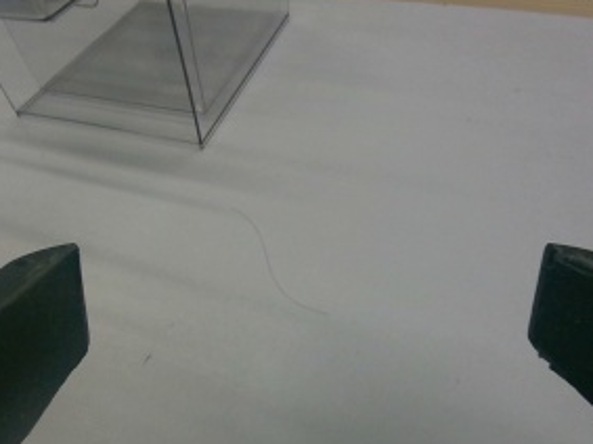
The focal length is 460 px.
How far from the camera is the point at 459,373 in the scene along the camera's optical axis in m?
0.193

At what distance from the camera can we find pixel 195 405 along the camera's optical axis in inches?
7.21

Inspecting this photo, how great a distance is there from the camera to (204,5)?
0.255 m

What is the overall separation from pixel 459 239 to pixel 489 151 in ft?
0.253

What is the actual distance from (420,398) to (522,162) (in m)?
0.165

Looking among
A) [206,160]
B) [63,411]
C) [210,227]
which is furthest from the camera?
[206,160]

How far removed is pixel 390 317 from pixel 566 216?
4.61 inches

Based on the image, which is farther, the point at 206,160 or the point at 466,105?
the point at 466,105

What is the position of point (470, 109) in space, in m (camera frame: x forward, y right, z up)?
(0.315, 0.116, 0.075)

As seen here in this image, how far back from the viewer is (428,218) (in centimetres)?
25.1

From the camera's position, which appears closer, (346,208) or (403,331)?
(403,331)

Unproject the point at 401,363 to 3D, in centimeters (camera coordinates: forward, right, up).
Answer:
(19.5, 4.4, -6.0)

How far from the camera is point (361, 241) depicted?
24.1 centimetres

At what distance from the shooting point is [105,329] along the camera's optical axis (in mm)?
207

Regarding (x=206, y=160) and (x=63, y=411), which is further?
(x=206, y=160)

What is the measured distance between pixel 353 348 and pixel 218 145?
161 millimetres

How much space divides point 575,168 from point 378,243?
131 millimetres

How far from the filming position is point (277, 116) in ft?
1.039

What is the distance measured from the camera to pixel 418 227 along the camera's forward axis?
0.247 meters

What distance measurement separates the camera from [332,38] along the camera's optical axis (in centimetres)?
38.7

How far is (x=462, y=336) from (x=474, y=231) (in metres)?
0.064

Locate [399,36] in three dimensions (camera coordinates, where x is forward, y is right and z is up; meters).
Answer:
(0.384, 0.084, 0.153)

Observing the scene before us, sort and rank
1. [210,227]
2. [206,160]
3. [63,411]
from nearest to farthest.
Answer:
[63,411] → [210,227] → [206,160]
